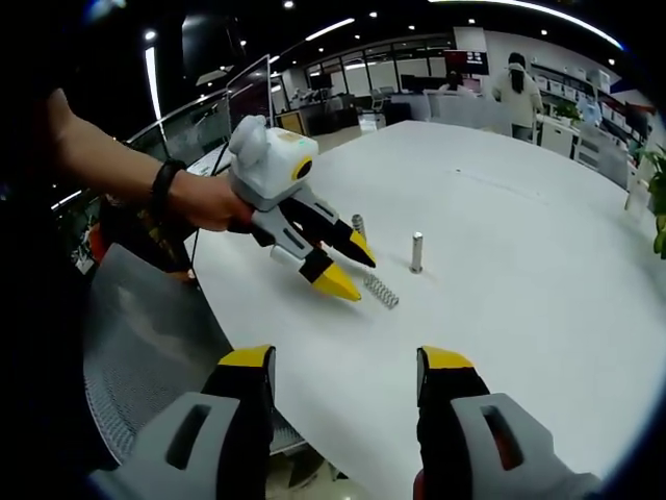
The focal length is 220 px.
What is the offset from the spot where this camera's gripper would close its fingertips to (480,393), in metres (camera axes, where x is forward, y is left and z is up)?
(-0.071, -0.045, 0.013)

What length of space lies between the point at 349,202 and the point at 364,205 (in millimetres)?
37

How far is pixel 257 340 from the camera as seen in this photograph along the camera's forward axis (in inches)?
9.71

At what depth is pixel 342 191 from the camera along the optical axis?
19.10 inches

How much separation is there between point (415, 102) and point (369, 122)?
48.95 inches

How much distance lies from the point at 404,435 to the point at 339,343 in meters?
0.12

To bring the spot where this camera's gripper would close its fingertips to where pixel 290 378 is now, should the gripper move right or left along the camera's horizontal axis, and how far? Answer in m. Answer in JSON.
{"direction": "left", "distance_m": 0.058}

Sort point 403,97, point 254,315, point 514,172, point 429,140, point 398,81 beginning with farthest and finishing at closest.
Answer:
point 398,81 → point 403,97 → point 429,140 → point 514,172 → point 254,315

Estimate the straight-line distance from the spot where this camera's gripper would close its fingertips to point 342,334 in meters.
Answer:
0.11

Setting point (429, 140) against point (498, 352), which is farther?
point (429, 140)

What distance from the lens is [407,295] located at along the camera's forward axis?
0.832 feet

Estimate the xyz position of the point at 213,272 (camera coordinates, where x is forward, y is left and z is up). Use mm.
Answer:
(368, 242, -34)

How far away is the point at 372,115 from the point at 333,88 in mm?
1407

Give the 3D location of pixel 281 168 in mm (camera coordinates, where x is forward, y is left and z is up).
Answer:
(169, 50, 72)

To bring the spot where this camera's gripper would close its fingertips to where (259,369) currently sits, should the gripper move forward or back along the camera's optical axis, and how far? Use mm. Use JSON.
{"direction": "back", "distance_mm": 46}

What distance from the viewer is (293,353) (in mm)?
226

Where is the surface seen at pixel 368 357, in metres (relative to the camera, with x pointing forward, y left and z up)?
(0.208, -0.028, -0.106)

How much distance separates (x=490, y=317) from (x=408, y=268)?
0.13m

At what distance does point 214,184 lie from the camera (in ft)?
0.64

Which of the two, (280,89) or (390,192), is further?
(280,89)

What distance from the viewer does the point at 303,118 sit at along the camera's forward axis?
427.5cm

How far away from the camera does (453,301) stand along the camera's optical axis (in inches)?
9.12

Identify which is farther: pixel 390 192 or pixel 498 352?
pixel 390 192

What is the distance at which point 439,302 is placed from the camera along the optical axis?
0.24 meters

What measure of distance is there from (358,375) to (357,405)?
0.03m

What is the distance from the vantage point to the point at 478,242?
28.9 centimetres

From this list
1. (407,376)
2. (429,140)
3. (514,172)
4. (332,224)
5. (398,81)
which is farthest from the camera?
(398,81)
